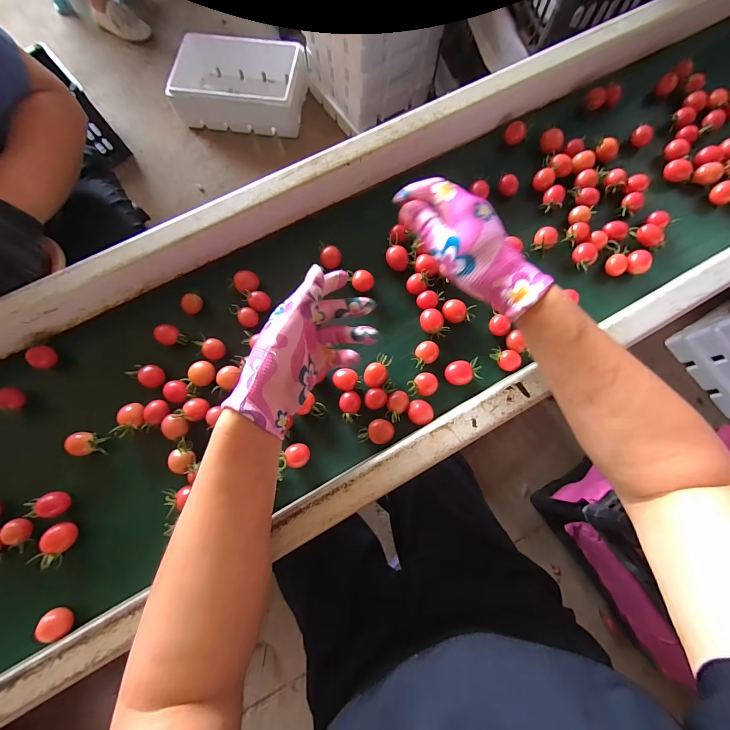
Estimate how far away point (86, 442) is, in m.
0.342
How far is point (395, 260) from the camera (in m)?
0.398
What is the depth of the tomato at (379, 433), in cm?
36.4
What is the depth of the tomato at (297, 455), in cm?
35.6
